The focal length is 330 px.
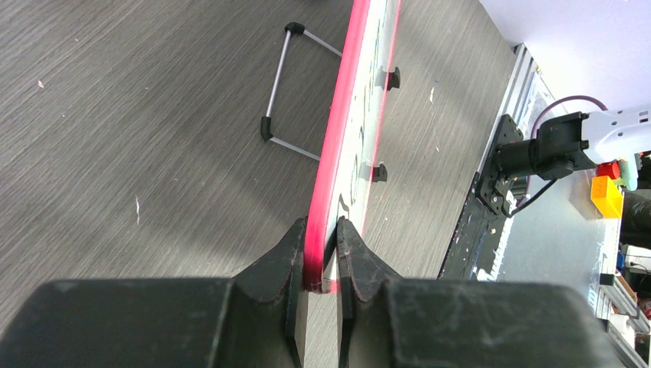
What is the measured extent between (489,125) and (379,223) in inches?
13.17

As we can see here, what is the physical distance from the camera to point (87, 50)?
0.931 ft

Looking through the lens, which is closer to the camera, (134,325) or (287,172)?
(134,325)

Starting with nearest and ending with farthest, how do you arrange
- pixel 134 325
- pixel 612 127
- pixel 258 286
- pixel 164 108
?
pixel 134 325
pixel 258 286
pixel 164 108
pixel 612 127

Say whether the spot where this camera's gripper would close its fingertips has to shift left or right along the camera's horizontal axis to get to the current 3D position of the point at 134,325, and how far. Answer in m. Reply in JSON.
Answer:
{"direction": "left", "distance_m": 0.016}

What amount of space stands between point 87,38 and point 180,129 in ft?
0.347

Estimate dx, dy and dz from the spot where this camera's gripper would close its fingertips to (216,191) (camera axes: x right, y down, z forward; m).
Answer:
(-0.106, -0.013, 0.180)

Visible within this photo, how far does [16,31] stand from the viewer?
26.0cm

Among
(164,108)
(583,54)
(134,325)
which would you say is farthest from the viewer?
(583,54)

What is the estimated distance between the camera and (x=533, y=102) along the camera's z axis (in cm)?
71.7

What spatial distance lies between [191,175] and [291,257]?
0.253 m

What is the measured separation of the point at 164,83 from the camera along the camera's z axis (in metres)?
0.315

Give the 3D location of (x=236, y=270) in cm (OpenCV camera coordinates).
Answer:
(-8.9, 8.4, 33.1)

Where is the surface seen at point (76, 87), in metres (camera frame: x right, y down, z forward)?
(-0.209, -0.084, 0.276)

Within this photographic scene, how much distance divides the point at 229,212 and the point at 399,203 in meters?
0.239

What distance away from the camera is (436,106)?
53.6 centimetres

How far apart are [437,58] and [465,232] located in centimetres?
29.3

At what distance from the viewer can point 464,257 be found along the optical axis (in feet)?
1.726

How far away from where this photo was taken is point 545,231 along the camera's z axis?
679mm

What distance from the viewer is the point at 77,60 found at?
0.279 meters

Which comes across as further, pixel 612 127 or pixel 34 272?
pixel 612 127

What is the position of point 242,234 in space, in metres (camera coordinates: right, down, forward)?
(-0.084, 0.049, 0.339)

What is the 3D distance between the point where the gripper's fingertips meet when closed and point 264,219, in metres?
0.214

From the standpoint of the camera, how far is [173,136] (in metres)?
0.314

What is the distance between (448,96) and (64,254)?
0.549 metres

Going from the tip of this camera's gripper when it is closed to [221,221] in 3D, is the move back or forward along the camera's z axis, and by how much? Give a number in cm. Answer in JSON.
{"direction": "forward", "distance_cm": 17.9}

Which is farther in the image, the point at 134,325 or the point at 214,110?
the point at 214,110
